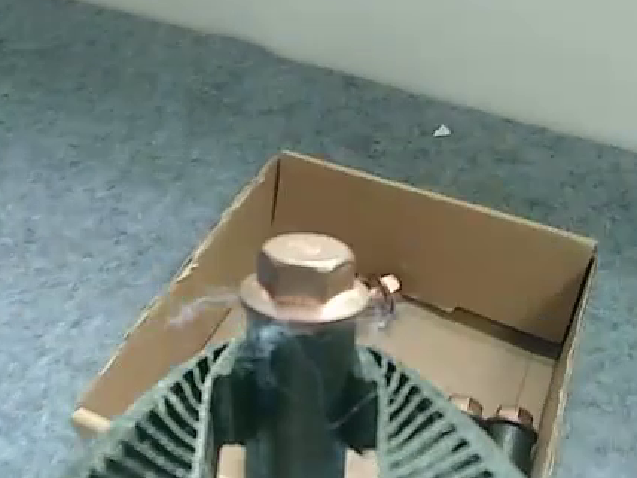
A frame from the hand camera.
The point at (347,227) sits 32cm from the camera.
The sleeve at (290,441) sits 12cm from the camera.
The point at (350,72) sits 47cm from the camera.
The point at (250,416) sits 12cm from the camera.
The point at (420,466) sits 9cm from the camera.
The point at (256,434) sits 12cm from the camera.
